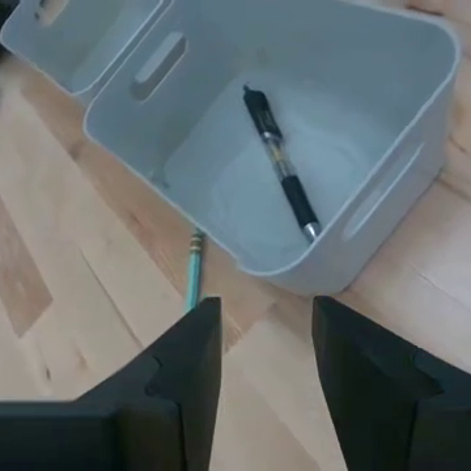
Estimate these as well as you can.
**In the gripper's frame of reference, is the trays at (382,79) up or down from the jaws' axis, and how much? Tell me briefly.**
Move the gripper 2.2 inches up.

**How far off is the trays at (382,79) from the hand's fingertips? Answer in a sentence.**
The Euclidean distance from the gripper fingertips to the trays at (382,79) is 7.4 inches.

